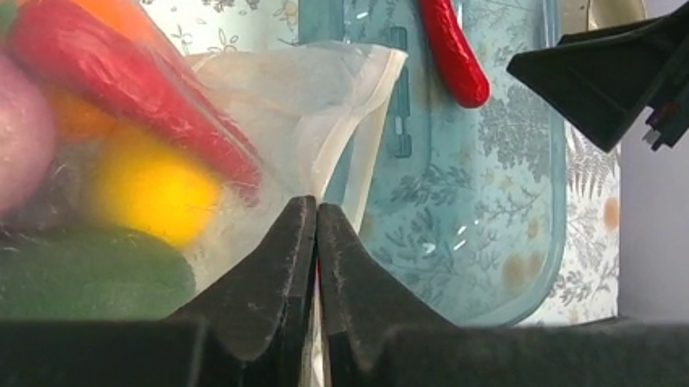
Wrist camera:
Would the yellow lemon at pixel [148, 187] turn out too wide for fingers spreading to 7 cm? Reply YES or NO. NO
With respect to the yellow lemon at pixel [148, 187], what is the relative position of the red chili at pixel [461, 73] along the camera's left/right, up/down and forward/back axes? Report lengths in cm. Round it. right: 19, up: 8, forward: 26
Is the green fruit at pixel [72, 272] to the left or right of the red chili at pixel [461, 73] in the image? left
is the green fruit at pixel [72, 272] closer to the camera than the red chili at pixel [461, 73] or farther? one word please closer
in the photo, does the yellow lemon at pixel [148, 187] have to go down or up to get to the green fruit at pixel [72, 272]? down
